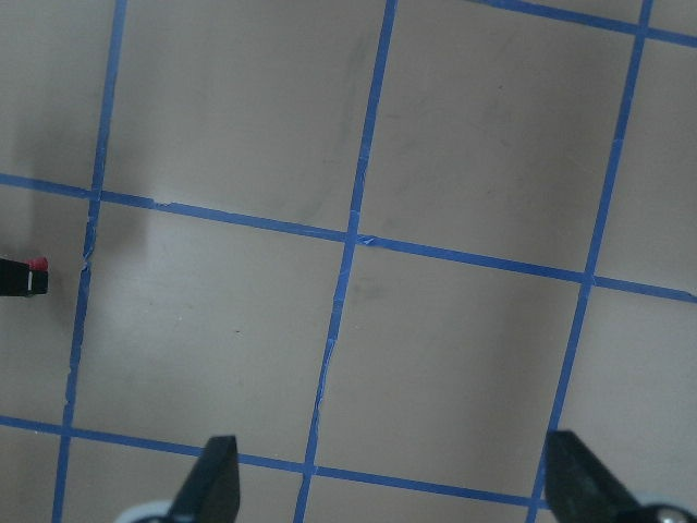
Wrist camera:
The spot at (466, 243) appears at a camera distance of 0.491 metres.
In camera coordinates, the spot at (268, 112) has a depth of 0.473 metres.
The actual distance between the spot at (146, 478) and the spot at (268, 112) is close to 0.378 metres.
